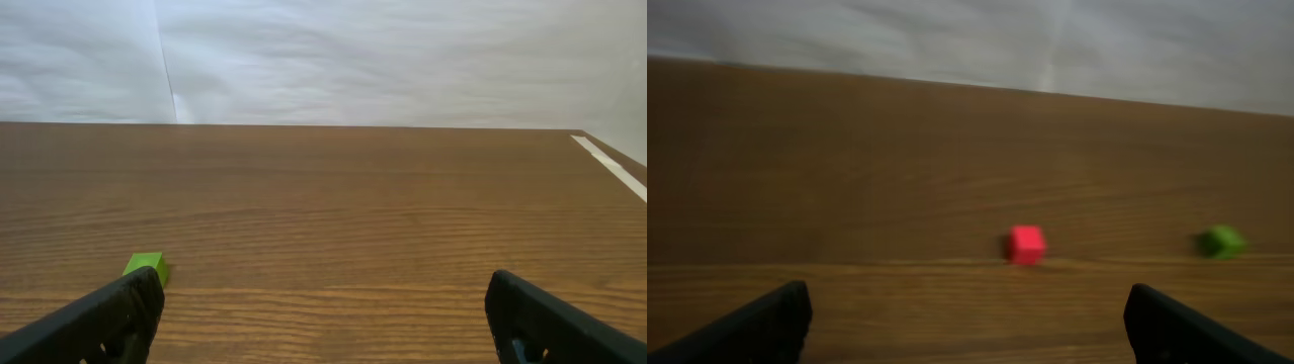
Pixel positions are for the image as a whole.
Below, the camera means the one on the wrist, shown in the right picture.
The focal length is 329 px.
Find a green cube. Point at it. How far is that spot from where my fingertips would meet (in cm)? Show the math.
Where the fingertips would meet: pixel (964, 304), depth ≈ 9.6 cm
Green cube: pixel (1219, 240), depth ≈ 35.4 cm
Forward = object depth - fingertip depth = 35.4 - 9.6 = 25.8 cm
Right of the fingertips ≈ 27.9 cm
Down from the fingertips ≈ 2.8 cm
Total distance = √(forward² + right² + down²) = √(25.8² + 27.9² + 2.8²) = 38.1 cm
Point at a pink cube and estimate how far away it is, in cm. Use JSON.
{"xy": [1026, 244], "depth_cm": 30.6}
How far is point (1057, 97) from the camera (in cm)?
63.7
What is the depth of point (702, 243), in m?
0.284
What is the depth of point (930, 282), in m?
0.287
